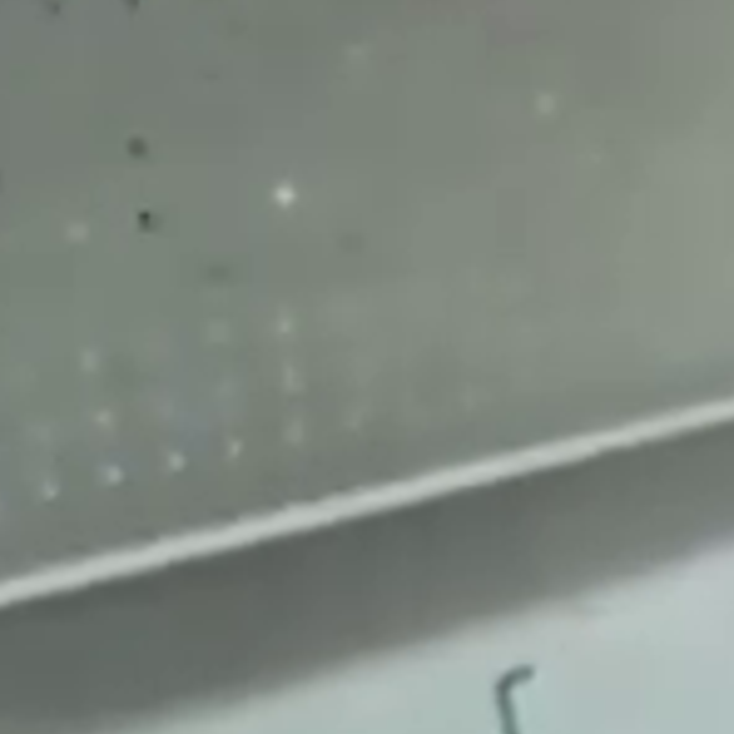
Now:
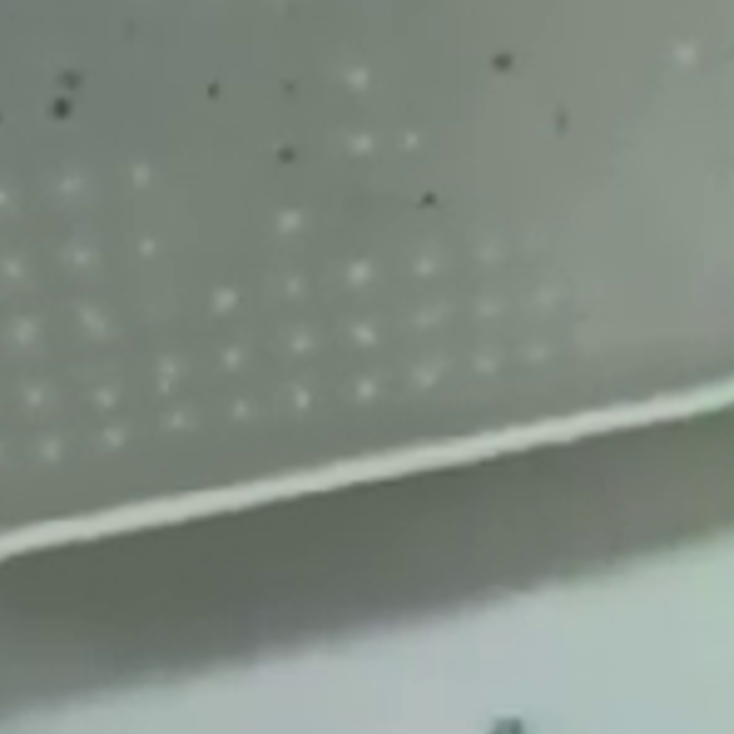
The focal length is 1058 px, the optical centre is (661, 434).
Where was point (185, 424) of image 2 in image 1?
[71, 491]
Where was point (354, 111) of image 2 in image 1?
[219, 174]
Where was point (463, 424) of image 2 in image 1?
[347, 479]
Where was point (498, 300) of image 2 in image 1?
[373, 354]
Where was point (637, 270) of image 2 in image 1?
[511, 318]
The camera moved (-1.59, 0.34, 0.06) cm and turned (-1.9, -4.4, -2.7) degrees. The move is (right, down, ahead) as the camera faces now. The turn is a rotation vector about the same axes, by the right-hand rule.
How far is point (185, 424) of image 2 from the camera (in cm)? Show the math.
In image 1: (71, 491)
Lens distortion: too large to triangulate
Estimated depth: about 37.9 cm
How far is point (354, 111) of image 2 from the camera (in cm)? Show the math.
In image 1: (219, 174)
Lens distortion: too large to triangulate
Estimated depth: about 33.8 cm
